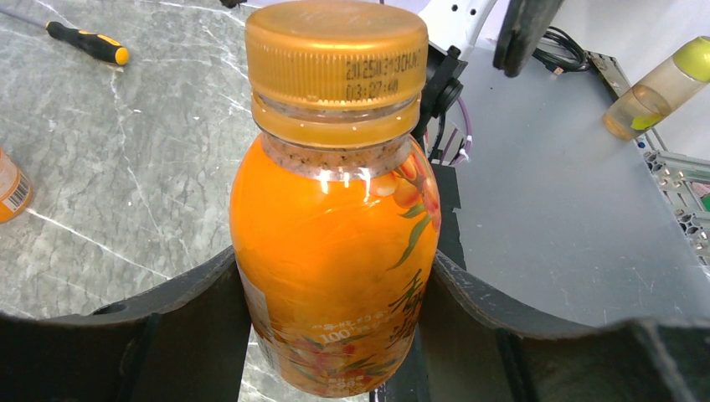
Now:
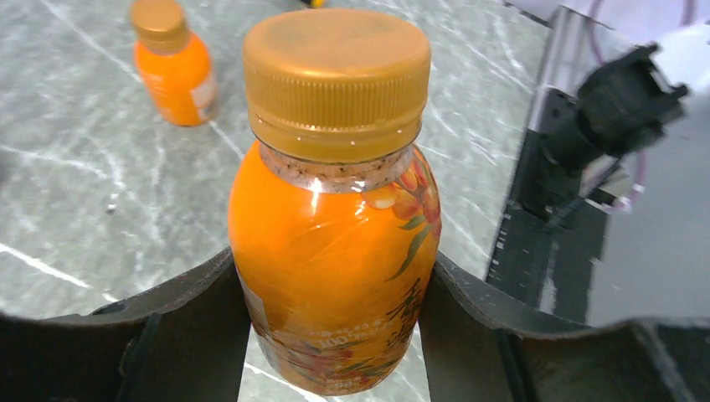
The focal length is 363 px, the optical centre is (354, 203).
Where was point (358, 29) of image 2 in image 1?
moved
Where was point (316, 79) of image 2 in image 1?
moved
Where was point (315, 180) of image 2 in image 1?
moved
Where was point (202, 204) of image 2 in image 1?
[38, 300]
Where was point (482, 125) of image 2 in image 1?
hidden
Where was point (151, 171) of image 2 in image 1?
out of view
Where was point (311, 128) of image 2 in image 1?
moved
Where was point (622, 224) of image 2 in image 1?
[465, 173]
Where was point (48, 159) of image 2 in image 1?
out of view
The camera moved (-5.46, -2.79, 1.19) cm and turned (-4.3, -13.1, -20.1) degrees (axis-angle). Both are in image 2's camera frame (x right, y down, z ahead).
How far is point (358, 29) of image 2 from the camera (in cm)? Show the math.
In image 1: it moved, so can't triangulate
Depth ≈ 7.5 cm
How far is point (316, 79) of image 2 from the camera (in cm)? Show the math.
In image 1: it moved, so can't triangulate
Depth ≈ 6.2 cm
